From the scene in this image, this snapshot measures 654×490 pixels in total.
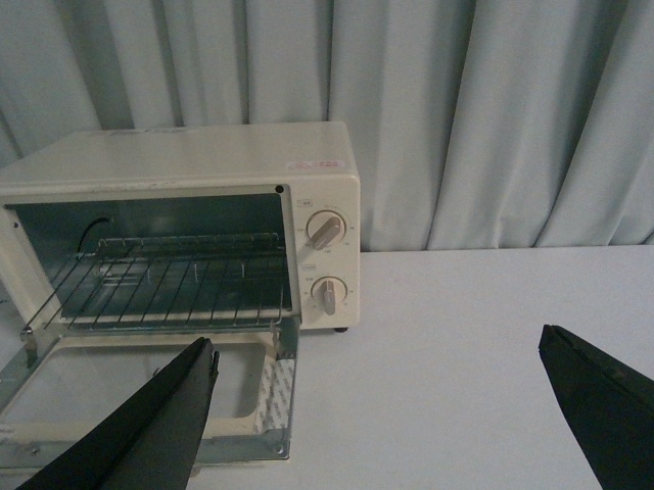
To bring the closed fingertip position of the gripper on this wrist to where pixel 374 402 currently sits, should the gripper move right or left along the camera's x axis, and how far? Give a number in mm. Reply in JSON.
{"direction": "right", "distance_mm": 38}

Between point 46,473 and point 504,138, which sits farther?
point 504,138

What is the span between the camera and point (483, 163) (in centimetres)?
54.0

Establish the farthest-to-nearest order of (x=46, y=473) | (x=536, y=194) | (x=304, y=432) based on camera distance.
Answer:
(x=536, y=194)
(x=304, y=432)
(x=46, y=473)

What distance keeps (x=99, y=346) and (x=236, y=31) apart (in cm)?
39.0

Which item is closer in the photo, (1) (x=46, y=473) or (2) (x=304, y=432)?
(1) (x=46, y=473)

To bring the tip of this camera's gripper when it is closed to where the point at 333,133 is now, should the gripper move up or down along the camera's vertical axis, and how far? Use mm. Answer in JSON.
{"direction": "up", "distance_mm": 158}

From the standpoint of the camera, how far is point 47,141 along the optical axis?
20.44 inches

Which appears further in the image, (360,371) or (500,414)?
(360,371)

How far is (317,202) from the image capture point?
1.195 ft

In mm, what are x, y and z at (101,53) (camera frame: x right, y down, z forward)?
(-270, -235, 482)

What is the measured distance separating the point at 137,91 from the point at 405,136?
13.29 inches

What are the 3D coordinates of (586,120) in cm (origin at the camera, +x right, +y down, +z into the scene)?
(33.4, -16.7, 52.2)

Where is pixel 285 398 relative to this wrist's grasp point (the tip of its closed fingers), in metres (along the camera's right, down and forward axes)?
(-0.047, 0.115, 0.274)

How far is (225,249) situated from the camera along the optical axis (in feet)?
1.78

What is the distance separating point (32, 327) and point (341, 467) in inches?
13.91

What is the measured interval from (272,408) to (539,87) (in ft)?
1.55

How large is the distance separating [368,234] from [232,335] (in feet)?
0.84

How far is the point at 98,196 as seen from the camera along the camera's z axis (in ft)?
1.16

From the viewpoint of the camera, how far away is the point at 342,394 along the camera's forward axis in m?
0.40

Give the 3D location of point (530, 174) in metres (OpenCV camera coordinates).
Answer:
(0.281, -0.105, 0.559)

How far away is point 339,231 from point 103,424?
30.4 cm

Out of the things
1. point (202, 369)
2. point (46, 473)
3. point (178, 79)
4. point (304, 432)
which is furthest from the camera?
point (178, 79)

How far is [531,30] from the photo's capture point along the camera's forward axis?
1.471ft

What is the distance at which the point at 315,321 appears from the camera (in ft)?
1.43

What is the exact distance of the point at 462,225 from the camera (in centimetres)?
60.4

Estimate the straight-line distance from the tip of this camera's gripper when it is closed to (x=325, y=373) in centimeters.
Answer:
34.4
